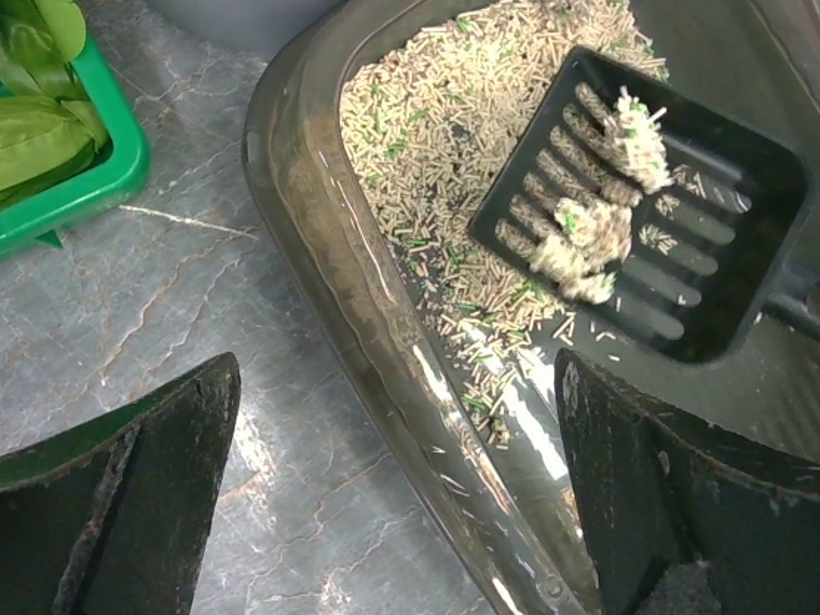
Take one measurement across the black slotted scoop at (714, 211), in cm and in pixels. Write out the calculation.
Actual size ≈ 9.7 cm
Edge pixels: (640, 342), (759, 134)
Apparent size = sqrt((759 - 640)^2 + (342 - 134)^2) = 240 px
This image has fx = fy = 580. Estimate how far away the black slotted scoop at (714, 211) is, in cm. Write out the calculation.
Depth = focal length * actual size / apparent size = 580 * 9.7 / 240 = 23.4 cm
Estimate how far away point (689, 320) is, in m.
0.238
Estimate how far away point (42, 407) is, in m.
0.277
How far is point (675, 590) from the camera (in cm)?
8.5
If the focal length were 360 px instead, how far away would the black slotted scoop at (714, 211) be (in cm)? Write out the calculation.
Depth = focal length * actual size / apparent size = 360 * 9.7 / 240 = 14.5 cm
